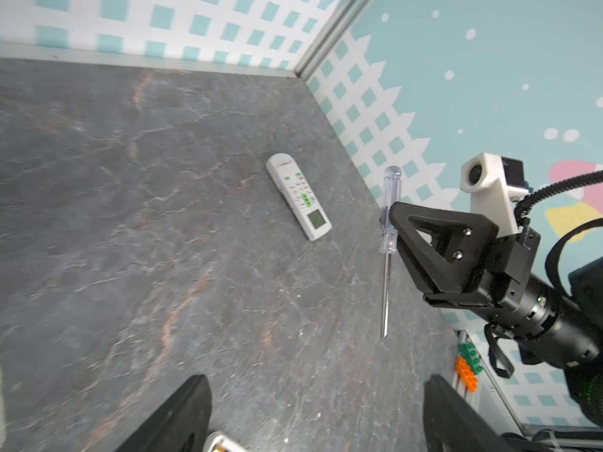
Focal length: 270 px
Should someone push the white rectangular plastic remote control rightward, as the camera sees it, to bring it within the gripper's reach? Yes.
Which of the gripper's sides, left or right, faces away from the white rectangular plastic remote control from the wrist camera's view? Right.
